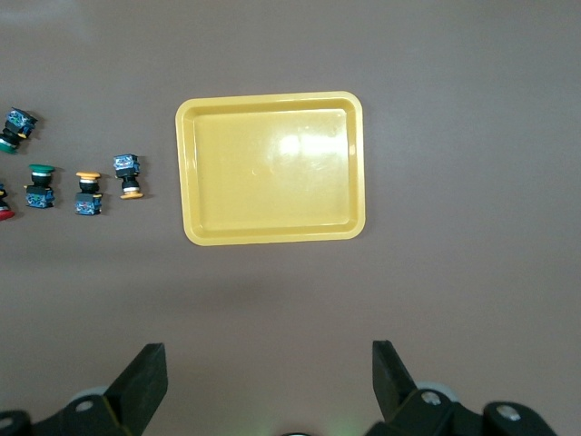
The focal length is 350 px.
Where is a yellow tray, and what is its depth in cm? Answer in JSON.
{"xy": [270, 163], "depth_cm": 65.7}
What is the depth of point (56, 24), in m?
0.638
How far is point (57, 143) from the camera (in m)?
0.662
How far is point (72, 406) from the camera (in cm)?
10.3
